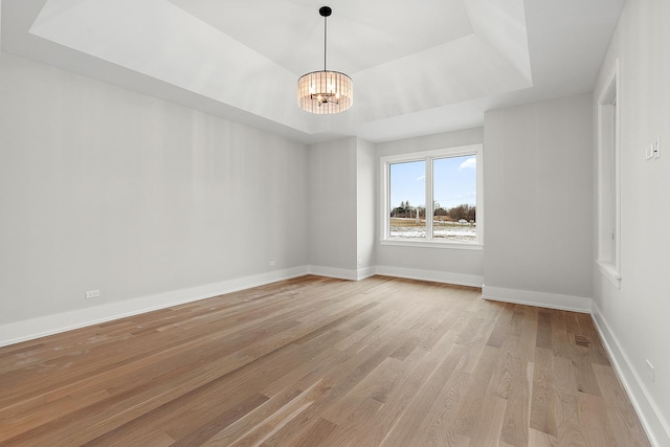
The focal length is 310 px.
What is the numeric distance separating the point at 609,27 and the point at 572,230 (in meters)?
2.39

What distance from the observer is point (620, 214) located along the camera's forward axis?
2.55m

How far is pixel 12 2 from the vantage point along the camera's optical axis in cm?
252

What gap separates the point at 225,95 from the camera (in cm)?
439

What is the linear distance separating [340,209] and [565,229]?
3686mm

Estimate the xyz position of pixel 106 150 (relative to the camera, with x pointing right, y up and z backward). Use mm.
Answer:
(-2740, 878, -3768)

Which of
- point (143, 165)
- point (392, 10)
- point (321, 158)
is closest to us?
point (392, 10)

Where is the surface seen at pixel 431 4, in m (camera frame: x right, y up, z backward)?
(1.03, 2.34, -3.36)

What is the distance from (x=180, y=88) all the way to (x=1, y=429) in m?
3.58

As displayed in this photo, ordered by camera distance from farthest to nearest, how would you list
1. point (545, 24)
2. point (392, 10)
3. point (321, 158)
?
point (321, 158) → point (392, 10) → point (545, 24)

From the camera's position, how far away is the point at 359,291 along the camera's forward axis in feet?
17.0

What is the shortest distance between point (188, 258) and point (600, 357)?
16.0 feet

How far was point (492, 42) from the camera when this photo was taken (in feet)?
12.0

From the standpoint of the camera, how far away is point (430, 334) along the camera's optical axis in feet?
10.8

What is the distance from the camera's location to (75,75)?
3533 mm

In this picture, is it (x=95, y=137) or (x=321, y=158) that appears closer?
(x=95, y=137)

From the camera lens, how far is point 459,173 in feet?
19.1

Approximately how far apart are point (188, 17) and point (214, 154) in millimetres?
1921

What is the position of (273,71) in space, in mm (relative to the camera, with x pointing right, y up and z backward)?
(-913, 2262, -4688)

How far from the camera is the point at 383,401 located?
2.08 m

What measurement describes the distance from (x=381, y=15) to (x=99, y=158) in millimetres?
3662

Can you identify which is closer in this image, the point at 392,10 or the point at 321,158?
the point at 392,10

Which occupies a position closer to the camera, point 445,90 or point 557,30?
point 557,30
